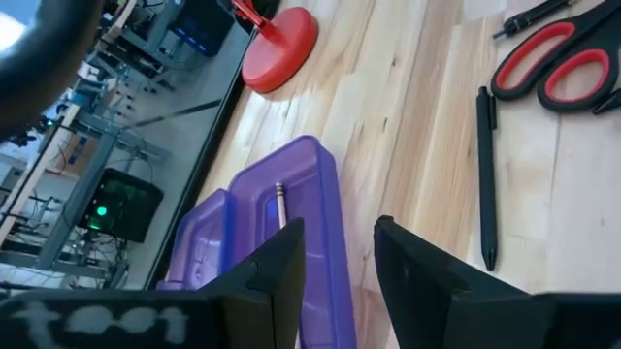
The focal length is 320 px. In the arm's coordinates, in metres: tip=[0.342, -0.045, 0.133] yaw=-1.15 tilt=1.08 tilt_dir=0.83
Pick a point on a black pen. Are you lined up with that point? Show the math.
Black pen: pixel (486, 101)
Spot straight below the gripper: (460, 303)
Error right in the picture ~ 0.060 m
Error up in the picture ~ 0.141 m
Picture right, in the arm's axes = (cos(yaw), sin(yaw)) = (cos(-1.15), sin(-1.15)) = (0.408, -0.913)
Picture up, in the arm's axes = (-sin(yaw), cos(yaw)) = (0.913, 0.408)
Move = error right * picture right + error up * picture up = 0.060 * (0.408, -0.913) + 0.141 * (0.913, 0.408) = (0.153, 0.003) m
Target = tip + move = (0.342, -0.045) + (0.153, 0.003) = (0.495, -0.042) m
Length of the move = sqrt(0.153**2 + 0.003**2) = 0.153 m
Lined up (within 0.02 m)? 0.153 >= 0.02, so no
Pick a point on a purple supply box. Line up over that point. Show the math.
Purple supply box: pixel (301, 166)
Spot straight below the gripper: (460, 303)
Error right in the picture ~ -0.125 m
Error up in the picture ~ 0.158 m
Picture right, in the arm's axes = (cos(yaw), sin(yaw)) = (cos(-1.15), sin(-1.15)) = (0.408, -0.913)
Picture up, in the arm's axes = (-sin(yaw), cos(yaw)) = (0.913, 0.408)
Move = error right * picture right + error up * picture up = -0.125 * (0.408, -0.913) + 0.158 * (0.913, 0.408) = (0.093, 0.179) m
Target = tip + move = (0.342, -0.045) + (0.093, 0.179) = (0.435, 0.134) m
Length of the move = sqrt(0.093**2 + 0.179**2) = 0.202 m
Lined up before the move (within 0.02 m)? 0.202 >= 0.02, so no
